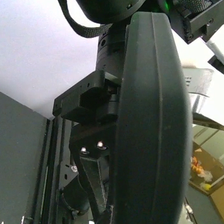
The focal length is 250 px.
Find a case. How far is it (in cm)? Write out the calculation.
Location: (148, 128)
Endpoints: (115, 147), (190, 154)
Size in pixels = sqrt((190 - 115)^2 + (154 - 147)^2) = 75 px
Actual size ≈ 1.5 cm
Distance = focal length * actual size / size in pixels = 250 * 1.5 / 75 = 5.0 cm
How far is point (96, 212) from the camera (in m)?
0.182
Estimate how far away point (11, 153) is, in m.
0.483
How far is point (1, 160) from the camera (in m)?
0.452
